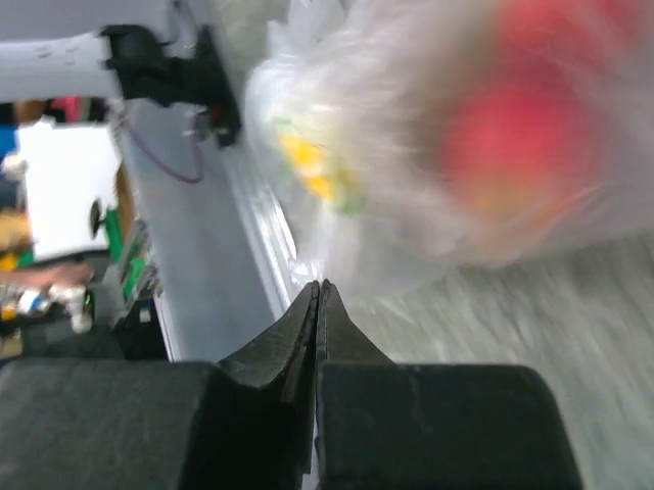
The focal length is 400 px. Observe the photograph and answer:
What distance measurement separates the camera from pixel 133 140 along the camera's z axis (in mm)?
983

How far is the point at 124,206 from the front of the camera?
155.8cm

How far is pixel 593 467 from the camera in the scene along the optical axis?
0.825 ft

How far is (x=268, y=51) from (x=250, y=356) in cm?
49.5

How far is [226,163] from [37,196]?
2.193 metres

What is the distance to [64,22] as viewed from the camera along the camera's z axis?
0.722 m

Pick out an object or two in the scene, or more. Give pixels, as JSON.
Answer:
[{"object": "bag", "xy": [409, 225]}]

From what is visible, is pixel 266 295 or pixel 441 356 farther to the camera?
pixel 266 295

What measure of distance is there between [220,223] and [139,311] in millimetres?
577

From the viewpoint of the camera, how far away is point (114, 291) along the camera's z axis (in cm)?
111.1

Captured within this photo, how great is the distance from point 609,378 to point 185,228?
0.691 meters

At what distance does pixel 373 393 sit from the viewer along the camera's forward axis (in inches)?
1.27

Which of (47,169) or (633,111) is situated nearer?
(633,111)

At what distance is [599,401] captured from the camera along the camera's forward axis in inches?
9.69

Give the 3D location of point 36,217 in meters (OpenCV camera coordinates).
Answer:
(-1.632, -0.137, 2.171)

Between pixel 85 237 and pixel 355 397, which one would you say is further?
pixel 85 237

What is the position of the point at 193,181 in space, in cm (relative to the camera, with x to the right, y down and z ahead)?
(-25.1, -11.0, 71.1)

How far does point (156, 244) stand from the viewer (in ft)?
2.952
